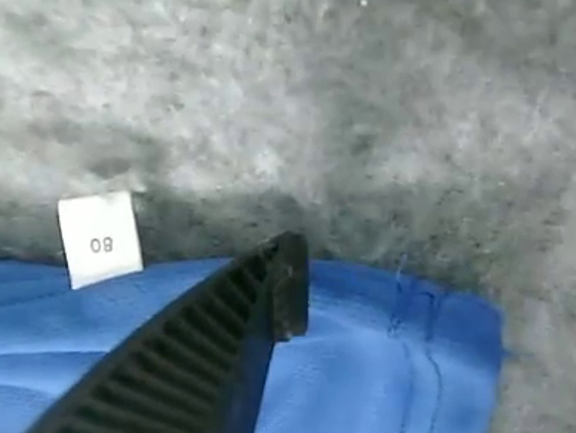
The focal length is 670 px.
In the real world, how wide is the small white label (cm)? 1.5 centimeters
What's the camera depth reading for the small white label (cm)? 13.7 centimeters
